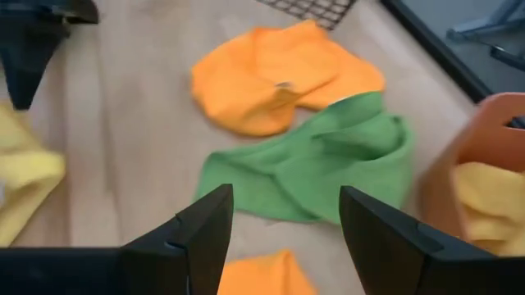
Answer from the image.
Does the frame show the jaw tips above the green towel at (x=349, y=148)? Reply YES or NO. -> NO
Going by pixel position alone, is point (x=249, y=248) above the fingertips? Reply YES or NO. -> NO
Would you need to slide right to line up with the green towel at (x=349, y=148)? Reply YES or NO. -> YES
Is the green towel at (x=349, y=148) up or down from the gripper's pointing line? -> down
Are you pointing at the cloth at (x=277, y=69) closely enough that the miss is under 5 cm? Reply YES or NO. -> YES
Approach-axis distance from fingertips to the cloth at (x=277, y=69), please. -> 29.0 cm
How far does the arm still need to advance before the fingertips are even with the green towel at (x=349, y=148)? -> 14.9 cm
